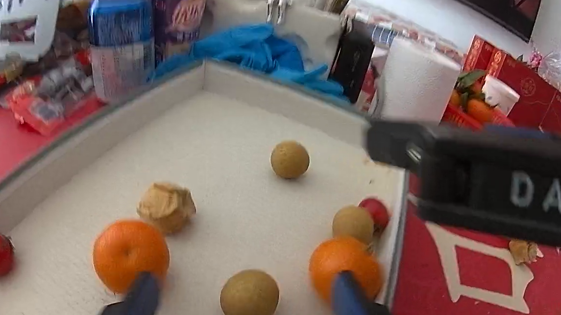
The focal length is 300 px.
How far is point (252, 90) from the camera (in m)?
0.272
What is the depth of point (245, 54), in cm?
27.8
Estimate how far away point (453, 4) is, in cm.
121.2
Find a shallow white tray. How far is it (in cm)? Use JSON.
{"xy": [66, 153], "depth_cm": 17.4}
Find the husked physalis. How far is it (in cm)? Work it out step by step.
Position in the image: (167, 205)
Edges: (145, 191), (190, 220)
Size in the image = sqrt((190 - 145)^2 + (220 - 191)^2) = 54 px
Physical size: about 2.9 cm
Depth = focal length * physical size / size in the image = 300 * 2.9 / 54 = 16.1 cm
